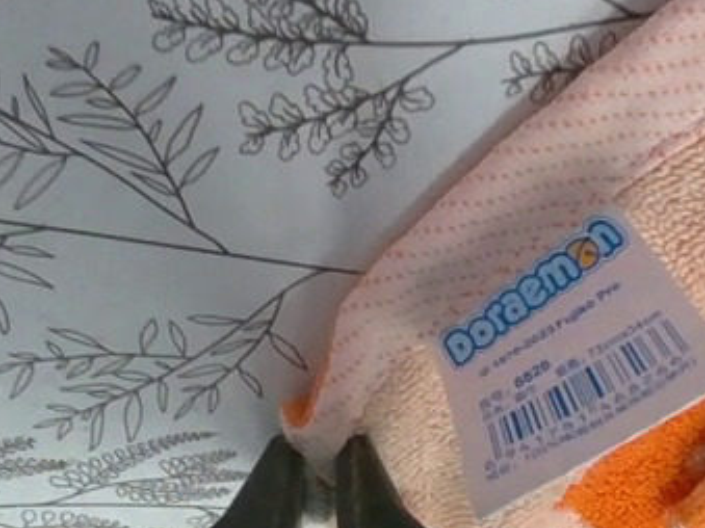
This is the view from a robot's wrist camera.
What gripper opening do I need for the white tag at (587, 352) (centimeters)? 3.4 cm.
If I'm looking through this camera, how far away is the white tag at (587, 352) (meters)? 0.115 m.
